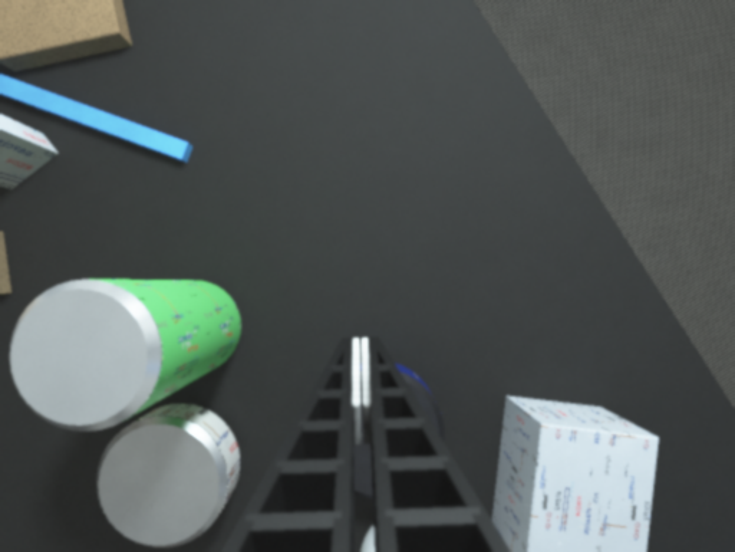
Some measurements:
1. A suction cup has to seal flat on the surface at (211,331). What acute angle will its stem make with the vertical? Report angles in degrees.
90
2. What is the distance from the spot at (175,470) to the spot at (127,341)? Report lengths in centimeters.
13.0
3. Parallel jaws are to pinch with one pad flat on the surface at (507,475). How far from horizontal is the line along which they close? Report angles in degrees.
0
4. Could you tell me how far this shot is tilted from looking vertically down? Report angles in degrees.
1
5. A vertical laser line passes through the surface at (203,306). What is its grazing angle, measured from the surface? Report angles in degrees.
0
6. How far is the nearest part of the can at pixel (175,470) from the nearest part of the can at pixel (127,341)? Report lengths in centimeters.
2.2
